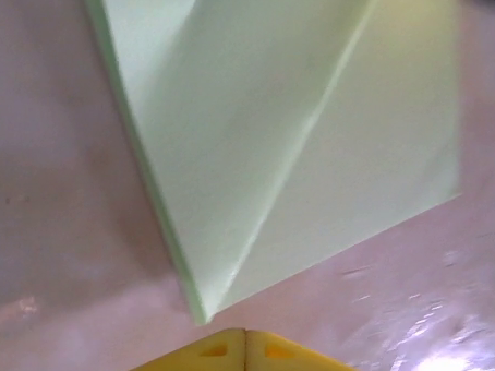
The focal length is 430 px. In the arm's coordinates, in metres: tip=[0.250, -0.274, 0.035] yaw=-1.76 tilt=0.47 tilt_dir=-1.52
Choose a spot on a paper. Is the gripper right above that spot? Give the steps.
Paper: at (282, 69)
Spot straight below the gripper: (201, 291)
Offset right in the picture ≈ 0.023 m
Offset up in the picture ≈ 0.057 m
Picture right, in the arm's axes = (cos(yaw), sin(yaw)) = (cos(-1.76), sin(-1.76)) = (-0.188, -0.982)
Picture up, in the arm's axes = (-sin(yaw), cos(yaw)) = (0.982, -0.188)
Move = offset right · picture right + offset up · picture up = 0.023 · (-0.188, -0.982) + 0.057 · (0.982, -0.188) = (0.052, -0.033) m
New position = tip + move = (0.250, -0.274) + (0.052, -0.033) = (0.302, -0.307) m
Distance to move = √(0.052² + (-0.033)²) = 0.062 m
Lined up (within 0.02 m)? 0.062 ≥ 0.02, so no
